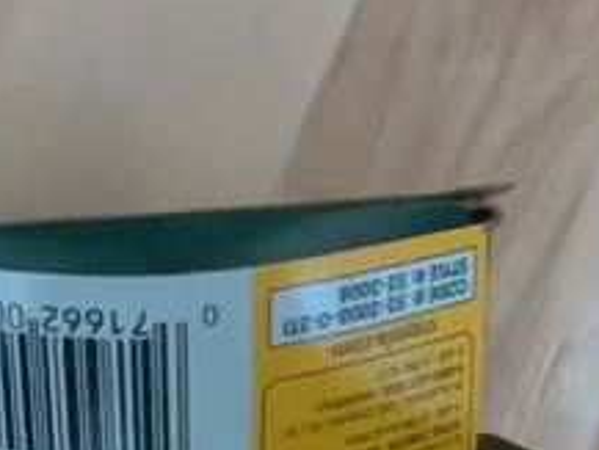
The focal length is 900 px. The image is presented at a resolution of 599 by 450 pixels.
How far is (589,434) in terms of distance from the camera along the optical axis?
154mm

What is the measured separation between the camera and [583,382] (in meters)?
0.153

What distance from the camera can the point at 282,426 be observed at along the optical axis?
0.084 meters

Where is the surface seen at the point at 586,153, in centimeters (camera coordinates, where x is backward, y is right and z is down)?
(-15.0, 4.2, -1.0)

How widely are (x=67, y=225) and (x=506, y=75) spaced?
8.2cm

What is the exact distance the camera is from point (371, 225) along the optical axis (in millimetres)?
89

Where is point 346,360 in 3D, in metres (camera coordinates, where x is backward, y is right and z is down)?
(-0.086, 0.004, 0.013)

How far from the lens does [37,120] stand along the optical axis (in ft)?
0.388

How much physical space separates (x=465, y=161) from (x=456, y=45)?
0.055ft

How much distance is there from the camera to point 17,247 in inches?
3.15

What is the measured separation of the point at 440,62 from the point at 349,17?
15mm

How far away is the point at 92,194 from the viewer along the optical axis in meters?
0.122

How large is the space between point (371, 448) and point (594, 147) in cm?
7.8

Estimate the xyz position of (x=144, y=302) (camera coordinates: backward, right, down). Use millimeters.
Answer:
(-78, -14, 7)

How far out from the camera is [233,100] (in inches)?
5.05

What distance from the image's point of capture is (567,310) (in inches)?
5.94

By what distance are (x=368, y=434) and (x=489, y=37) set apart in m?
0.074

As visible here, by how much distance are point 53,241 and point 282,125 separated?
2.23 inches
